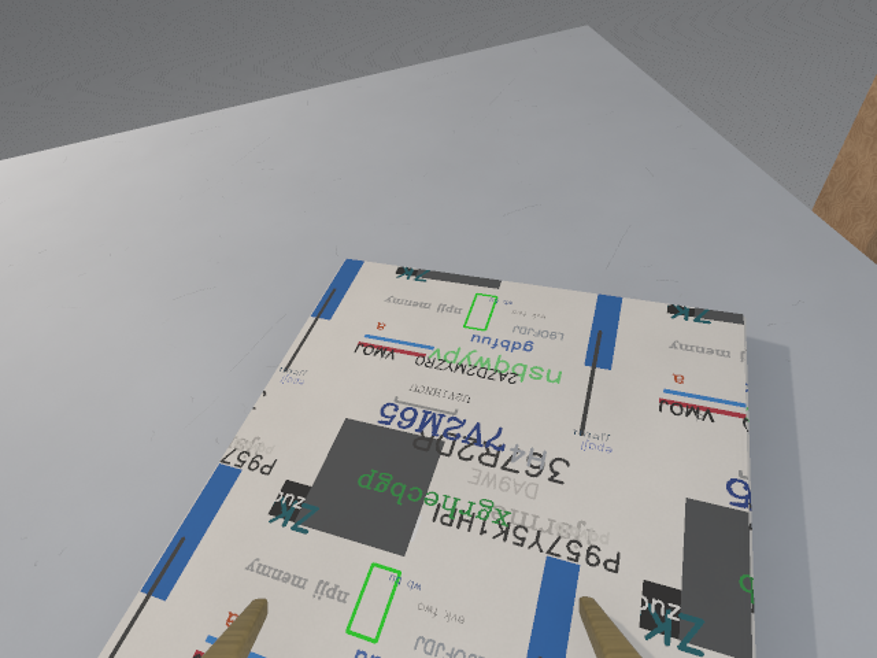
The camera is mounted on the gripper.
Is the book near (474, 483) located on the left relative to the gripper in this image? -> nope
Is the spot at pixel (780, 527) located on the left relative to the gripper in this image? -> nope
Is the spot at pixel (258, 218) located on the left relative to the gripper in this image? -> yep
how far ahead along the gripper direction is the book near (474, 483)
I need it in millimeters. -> Around 31 mm forward.
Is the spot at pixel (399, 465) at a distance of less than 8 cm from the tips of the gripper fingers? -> yep
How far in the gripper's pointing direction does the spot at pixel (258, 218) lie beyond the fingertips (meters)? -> Estimated 0.169 m.
